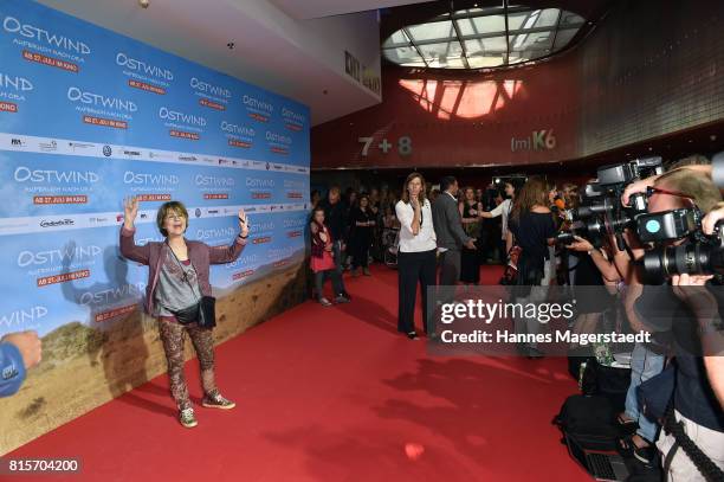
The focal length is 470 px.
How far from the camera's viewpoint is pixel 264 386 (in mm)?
3520

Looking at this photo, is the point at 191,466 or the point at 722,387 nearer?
the point at 722,387

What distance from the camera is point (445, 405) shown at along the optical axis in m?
3.15

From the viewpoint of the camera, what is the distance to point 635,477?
7.30ft

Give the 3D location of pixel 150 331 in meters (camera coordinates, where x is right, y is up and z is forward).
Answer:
(-1.70, -0.72, 3.75)

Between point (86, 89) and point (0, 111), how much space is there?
0.64m

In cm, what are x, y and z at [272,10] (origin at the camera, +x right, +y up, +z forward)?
(-76, 196, 396)

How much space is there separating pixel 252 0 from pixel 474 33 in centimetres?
682

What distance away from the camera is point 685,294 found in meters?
1.33

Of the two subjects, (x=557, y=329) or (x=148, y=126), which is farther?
(x=557, y=329)

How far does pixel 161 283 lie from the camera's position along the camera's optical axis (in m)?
2.85

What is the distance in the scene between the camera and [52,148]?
2.94 meters

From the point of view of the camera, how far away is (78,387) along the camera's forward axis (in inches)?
122

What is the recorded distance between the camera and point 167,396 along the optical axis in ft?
11.2

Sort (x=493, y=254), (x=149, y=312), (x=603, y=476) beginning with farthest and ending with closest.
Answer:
(x=493, y=254) → (x=149, y=312) → (x=603, y=476)

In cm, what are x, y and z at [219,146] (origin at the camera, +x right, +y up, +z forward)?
(-141, 94, 462)

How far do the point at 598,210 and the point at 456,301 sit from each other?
11.5 ft

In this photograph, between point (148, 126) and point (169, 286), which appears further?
point (148, 126)

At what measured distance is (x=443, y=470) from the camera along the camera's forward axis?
7.89ft

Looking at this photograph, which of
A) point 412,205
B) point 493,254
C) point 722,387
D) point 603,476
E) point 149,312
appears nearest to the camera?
point 722,387

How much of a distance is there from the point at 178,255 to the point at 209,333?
56 centimetres

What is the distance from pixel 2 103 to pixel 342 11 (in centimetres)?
271

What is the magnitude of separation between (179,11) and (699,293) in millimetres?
3492
